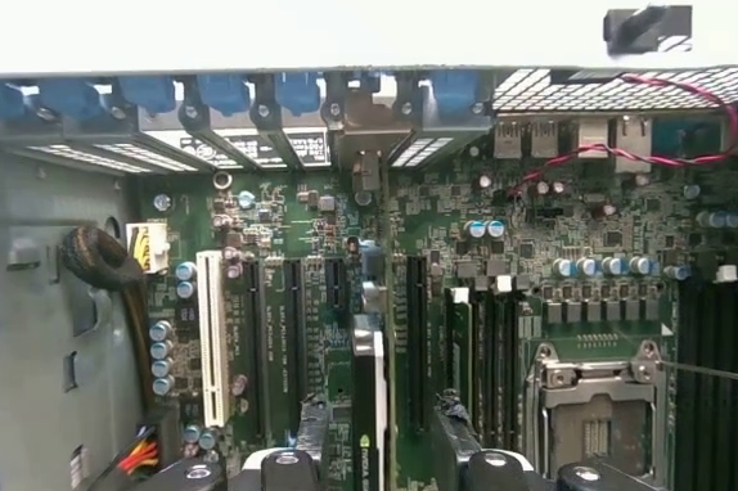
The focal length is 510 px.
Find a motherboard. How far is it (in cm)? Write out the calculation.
Position in the image: (511, 294)
Edges: (154, 385), (677, 310)
Span in the image = √((677 - 154)² + (385 - 310)²) = 528 px
Physical span ≈ 27.2 cm
Distance from the camera = focal length · physical span / span in the image = 510 · 27.2 / 528 = 26.3 cm
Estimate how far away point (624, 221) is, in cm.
26.0
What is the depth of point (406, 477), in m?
0.266
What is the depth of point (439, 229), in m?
0.257
